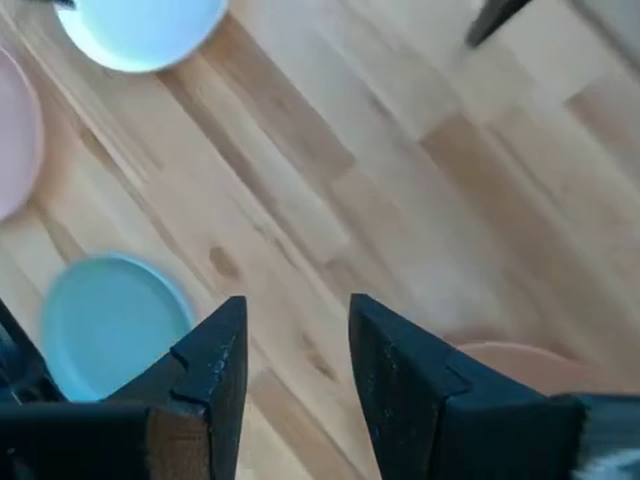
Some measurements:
the salmon plate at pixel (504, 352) in-plane end effector correction: Right by 0.185 meters and down by 0.147 meters
tool tip to the salmon plate along axis: 0.194 meters
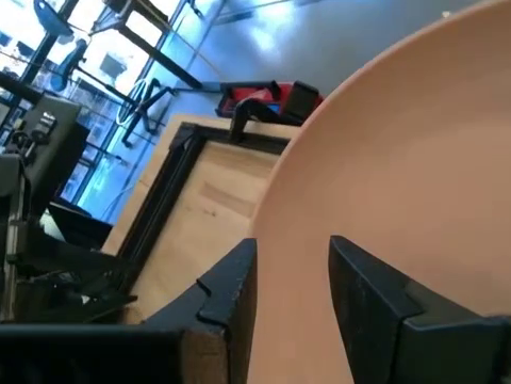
the salmon pink plate at pixel (445, 160) in-plane end effector correction: Right by 0.065 meters and up by 0.019 meters
tool tip to the salmon pink plate at pixel (445, 160) along axis: 0.041 meters
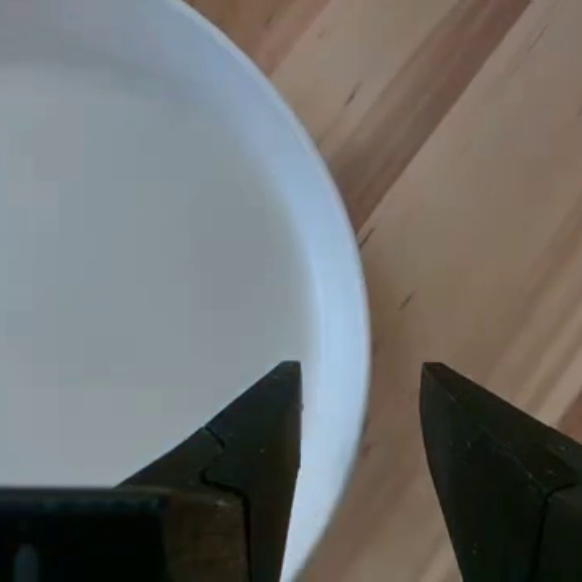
the white plate at pixel (42, 243) in-plane end effector correction: Left by 0.082 meters and up by 0.022 meters
tool tip to the white plate at pixel (42, 243) along axis: 0.034 meters
